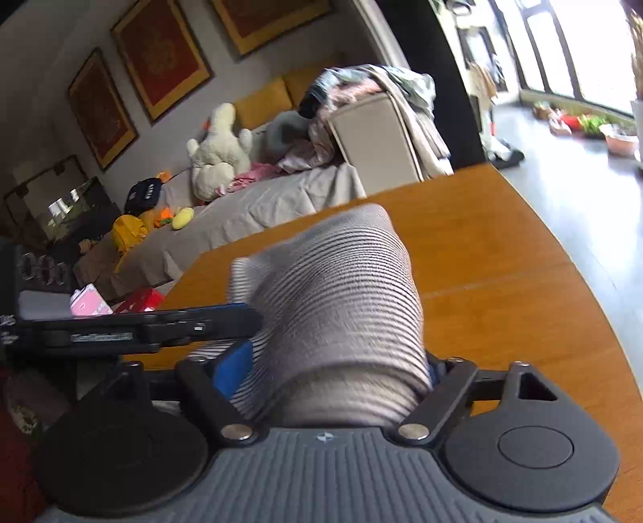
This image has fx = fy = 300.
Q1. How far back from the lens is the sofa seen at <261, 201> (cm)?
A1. about 118.8 centimeters

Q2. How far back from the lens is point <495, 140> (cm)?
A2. about 157.1 centimeters

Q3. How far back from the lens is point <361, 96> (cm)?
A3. about 92.9 centimeters

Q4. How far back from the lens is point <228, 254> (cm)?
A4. about 51.4 centimeters

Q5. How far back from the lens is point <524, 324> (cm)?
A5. about 16.4 centimeters

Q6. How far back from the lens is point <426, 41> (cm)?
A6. about 104.2 centimeters

